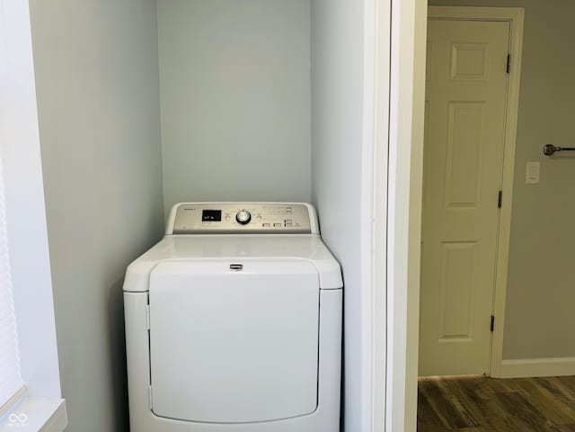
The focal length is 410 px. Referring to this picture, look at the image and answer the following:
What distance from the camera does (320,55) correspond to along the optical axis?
1.74 metres

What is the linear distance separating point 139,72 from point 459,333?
2169 millimetres

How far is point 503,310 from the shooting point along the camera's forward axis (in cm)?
233

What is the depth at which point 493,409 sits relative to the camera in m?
2.10

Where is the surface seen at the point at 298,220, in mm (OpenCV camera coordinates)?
(50, 22, 1813)

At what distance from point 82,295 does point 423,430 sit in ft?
5.52

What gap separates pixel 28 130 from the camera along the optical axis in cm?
93

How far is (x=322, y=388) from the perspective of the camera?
126 centimetres

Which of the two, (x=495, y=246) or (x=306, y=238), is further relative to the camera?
(x=495, y=246)

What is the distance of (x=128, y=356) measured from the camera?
1.25m

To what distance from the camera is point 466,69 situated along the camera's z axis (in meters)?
2.18

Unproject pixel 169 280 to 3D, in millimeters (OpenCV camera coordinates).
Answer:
(-355, 193, 1224)

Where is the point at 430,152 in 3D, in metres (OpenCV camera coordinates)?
(0.78, -0.34, 2.21)

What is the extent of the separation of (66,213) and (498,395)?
2307 millimetres

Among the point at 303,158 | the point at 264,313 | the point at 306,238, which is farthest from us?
the point at 303,158

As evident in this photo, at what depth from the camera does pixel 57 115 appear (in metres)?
1.02

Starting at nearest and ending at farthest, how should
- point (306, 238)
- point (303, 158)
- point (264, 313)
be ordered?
point (264, 313) → point (306, 238) → point (303, 158)

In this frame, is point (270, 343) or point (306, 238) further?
point (306, 238)

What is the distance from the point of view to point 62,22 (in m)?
1.05

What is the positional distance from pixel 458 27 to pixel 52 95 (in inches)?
78.7

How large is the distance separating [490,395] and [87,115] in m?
2.36

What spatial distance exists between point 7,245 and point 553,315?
2694 millimetres

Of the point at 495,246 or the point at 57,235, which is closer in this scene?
the point at 57,235
